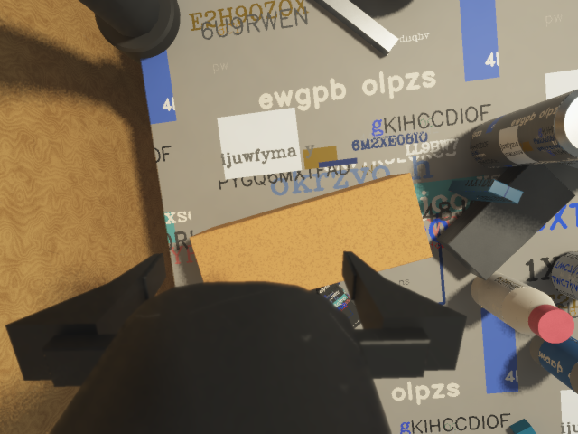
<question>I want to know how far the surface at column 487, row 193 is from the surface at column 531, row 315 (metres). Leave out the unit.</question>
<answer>0.12</answer>
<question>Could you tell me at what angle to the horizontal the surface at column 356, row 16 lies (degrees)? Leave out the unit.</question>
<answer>0</answer>
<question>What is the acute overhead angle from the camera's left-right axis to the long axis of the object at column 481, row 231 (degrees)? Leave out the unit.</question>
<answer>47</answer>
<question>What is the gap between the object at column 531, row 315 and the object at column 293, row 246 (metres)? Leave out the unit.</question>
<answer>0.09</answer>
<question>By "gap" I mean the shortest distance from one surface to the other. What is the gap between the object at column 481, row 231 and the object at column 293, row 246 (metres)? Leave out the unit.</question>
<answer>0.03</answer>
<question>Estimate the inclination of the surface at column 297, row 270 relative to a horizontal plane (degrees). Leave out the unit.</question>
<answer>0</answer>
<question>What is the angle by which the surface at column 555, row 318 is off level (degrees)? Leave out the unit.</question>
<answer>0</answer>
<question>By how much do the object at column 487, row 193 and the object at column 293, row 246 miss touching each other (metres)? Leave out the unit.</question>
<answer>0.06</answer>
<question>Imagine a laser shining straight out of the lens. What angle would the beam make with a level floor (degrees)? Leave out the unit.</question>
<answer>84</answer>
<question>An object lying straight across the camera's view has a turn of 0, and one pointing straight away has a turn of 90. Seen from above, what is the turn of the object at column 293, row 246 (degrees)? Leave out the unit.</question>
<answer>17</answer>
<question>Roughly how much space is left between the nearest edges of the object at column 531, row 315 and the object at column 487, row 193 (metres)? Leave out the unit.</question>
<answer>0.09</answer>
